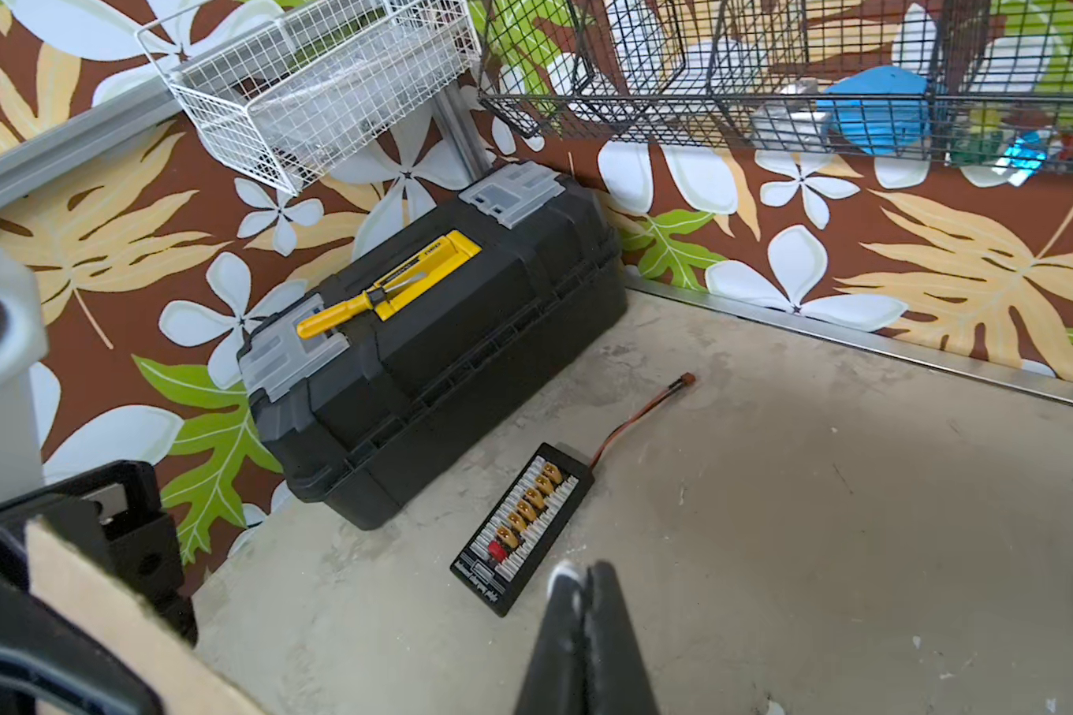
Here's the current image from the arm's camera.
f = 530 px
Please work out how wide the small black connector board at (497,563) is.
The width across the small black connector board at (497,563) works out to 0.07 m.
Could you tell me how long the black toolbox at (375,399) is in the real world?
The longest side of the black toolbox at (375,399) is approximately 0.39 m.
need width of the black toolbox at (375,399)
The black toolbox at (375,399) is roughly 0.23 m across.
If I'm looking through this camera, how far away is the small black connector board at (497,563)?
The small black connector board at (497,563) appears at a camera distance of 0.48 m.
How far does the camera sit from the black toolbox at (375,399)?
The black toolbox at (375,399) has a depth from the camera of 0.50 m.
